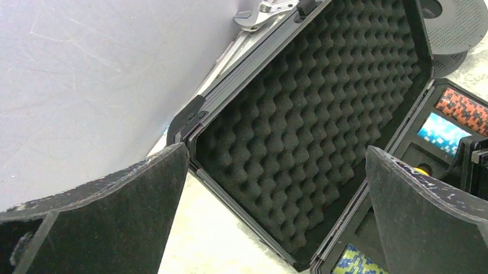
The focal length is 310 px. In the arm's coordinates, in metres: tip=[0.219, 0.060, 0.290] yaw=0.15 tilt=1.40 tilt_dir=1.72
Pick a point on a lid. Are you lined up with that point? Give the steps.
Lid: at (315, 97)
Where the gripper would land if lowered straight down: (273, 223)
Offset right in the picture ≈ 0.040 m
Offset up in the picture ≈ 0.120 m
Picture right, in the arm's axes = (cos(yaw), sin(yaw)) = (cos(0.15), sin(0.15)) = (0.989, 0.149)
Picture up, in the arm's axes = (-sin(yaw), cos(yaw)) = (-0.149, 0.989)
Move = offset right * picture right + offset up * picture up = 0.040 * (0.989, 0.149) + 0.120 * (-0.149, 0.989) = (0.022, 0.125) m
Goal = tip + move = (0.219, 0.060) + (0.022, 0.125) = (0.241, 0.185) m
Distance to move = sqrt(0.022^2 + 0.125^2) = 0.127 m
Lined up (within 0.02 m)? 0.127 >= 0.02, so no
